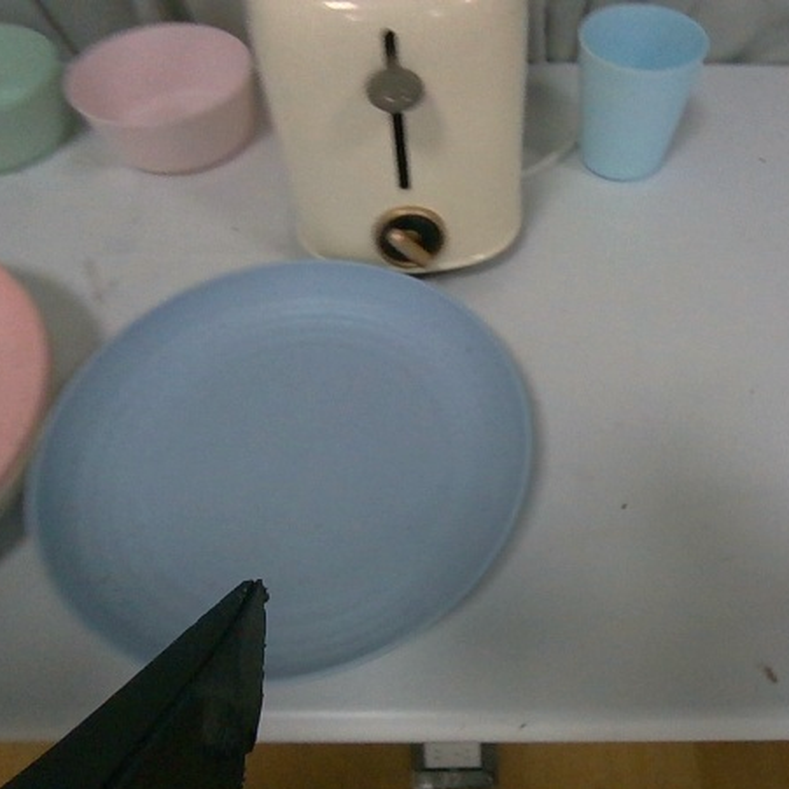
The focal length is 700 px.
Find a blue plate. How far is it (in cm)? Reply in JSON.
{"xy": [308, 427], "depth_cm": 34.9}
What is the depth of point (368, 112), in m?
0.311
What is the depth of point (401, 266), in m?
0.384
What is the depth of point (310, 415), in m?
0.353
